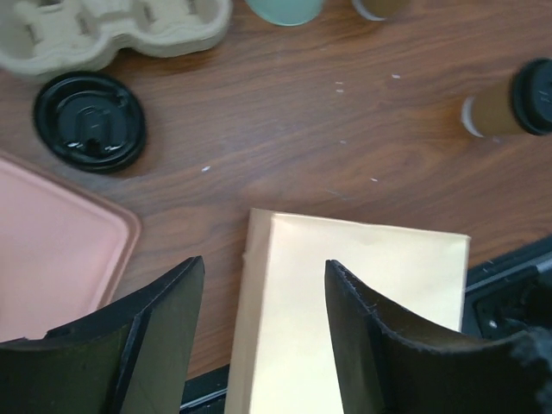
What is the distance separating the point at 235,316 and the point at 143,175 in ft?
0.63

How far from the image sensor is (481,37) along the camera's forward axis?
0.48 metres

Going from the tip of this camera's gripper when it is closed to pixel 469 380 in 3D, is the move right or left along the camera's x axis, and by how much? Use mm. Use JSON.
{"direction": "right", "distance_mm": 32}

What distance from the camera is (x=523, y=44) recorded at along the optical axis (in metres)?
0.50

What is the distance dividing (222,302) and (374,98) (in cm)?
31.8

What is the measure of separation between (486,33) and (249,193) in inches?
16.38

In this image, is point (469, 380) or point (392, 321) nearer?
point (469, 380)

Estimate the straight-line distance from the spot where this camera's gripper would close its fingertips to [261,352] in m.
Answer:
0.17

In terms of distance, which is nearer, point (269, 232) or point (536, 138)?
point (269, 232)

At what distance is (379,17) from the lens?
16.70 inches

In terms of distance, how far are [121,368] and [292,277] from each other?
0.23m

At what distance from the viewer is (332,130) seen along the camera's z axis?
42.2 centimetres

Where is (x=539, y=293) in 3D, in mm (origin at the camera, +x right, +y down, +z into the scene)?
(371, 121, 478)

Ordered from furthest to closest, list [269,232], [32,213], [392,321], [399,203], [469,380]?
[399,203], [32,213], [269,232], [392,321], [469,380]

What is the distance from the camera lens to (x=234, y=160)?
0.39 meters

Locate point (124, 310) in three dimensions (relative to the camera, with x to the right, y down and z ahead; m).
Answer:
(-0.041, 0.026, 0.088)

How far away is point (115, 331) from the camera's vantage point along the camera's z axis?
73 millimetres

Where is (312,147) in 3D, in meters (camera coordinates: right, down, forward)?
(0.038, -0.076, 0.415)

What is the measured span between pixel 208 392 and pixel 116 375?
372 millimetres

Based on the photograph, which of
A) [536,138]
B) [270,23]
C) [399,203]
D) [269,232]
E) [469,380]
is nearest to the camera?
[469,380]

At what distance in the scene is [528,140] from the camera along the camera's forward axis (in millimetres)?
503

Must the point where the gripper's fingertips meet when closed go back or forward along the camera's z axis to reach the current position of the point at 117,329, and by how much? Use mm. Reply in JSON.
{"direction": "back", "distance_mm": 74}

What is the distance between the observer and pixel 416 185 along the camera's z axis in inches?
17.90

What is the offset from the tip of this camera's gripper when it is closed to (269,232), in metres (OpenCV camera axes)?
(-0.002, -0.005, 0.145)

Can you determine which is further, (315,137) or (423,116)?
(423,116)

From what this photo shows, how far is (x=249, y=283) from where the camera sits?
34.6 cm

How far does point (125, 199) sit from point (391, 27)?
396 mm
